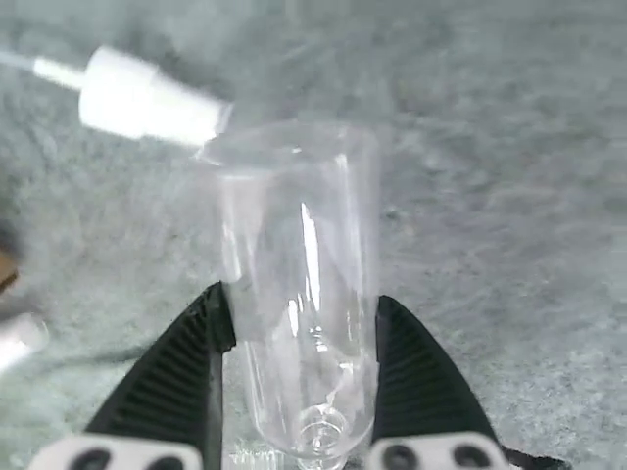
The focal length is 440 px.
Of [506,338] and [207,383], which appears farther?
[506,338]

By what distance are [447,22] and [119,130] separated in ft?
0.382

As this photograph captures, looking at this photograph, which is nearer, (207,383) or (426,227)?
(207,383)

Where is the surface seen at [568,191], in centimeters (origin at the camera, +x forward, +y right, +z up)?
(16.6, 9.2, 1.7)

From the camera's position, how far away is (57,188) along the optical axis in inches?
6.55

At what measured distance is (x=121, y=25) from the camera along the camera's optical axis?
0.142 m

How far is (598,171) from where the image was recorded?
0.163 metres

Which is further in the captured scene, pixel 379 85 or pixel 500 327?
pixel 500 327

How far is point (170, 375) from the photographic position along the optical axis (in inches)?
3.80

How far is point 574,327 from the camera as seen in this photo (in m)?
0.193

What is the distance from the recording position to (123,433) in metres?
0.080

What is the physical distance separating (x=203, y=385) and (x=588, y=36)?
0.510 ft

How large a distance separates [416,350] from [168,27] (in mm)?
124

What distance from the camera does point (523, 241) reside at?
0.175 metres

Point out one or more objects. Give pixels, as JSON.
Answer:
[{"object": "clear bottle", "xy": [295, 284]}]

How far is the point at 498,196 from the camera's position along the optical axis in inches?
6.56

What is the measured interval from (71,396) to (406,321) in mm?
177

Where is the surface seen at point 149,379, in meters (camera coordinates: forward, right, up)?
(0.094, -0.037, -0.030)
